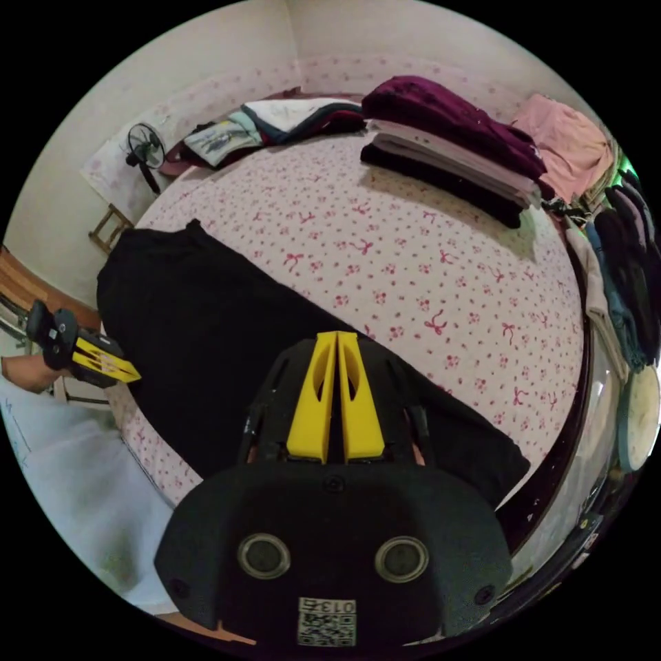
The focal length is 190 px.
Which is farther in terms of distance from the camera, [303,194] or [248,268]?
[303,194]

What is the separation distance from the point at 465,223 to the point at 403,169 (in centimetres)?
16.9

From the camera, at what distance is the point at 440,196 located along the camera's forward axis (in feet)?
0.913

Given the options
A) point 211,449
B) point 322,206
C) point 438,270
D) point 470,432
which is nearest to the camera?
point 470,432

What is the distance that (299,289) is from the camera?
0.240 meters

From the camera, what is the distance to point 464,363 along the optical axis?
197 mm

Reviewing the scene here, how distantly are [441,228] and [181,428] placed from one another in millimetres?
486

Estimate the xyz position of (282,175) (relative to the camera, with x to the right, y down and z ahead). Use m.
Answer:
(-0.110, -0.355, 0.332)

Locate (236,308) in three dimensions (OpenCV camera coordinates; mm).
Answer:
(-124, -35, 230)

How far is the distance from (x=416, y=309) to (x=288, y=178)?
0.375m

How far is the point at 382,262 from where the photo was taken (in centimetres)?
24.2

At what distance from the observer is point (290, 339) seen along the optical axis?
216 millimetres

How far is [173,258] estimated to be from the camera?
10.48 inches

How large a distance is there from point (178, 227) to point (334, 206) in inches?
14.51

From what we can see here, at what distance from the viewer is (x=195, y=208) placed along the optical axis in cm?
33.8

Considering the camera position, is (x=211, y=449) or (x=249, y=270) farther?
(x=249, y=270)

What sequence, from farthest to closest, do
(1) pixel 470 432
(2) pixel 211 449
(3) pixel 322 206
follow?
(3) pixel 322 206
(2) pixel 211 449
(1) pixel 470 432

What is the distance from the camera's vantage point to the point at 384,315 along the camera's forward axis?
0.726ft

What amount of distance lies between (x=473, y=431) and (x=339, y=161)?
1.784 feet

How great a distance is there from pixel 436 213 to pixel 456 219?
1.52 inches

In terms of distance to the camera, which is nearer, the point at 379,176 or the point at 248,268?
the point at 248,268

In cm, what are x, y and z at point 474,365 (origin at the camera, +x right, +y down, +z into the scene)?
(17.2, 3.6, 19.5)

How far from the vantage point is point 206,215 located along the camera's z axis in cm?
31.8
